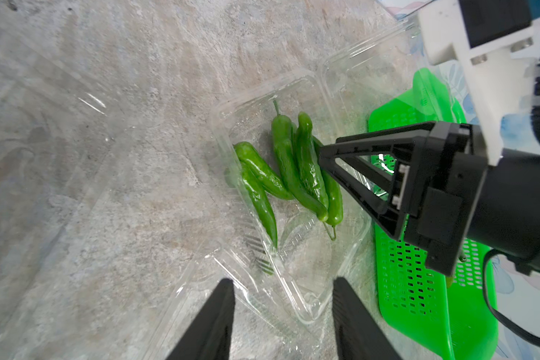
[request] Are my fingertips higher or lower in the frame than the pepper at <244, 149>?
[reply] The fingertips are lower in the frame.
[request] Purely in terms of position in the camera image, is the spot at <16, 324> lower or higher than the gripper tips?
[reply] In the camera image, the spot at <16, 324> appears lower than the gripper tips.
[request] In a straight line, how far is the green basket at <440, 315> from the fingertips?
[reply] Around 265 millimetres to the green basket at <440, 315>.
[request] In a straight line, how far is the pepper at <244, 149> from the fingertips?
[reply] Around 129 millimetres to the pepper at <244, 149>.
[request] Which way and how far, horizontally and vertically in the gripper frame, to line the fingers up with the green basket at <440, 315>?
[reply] The gripper should go 169 millimetres to the right and 181 millimetres down.
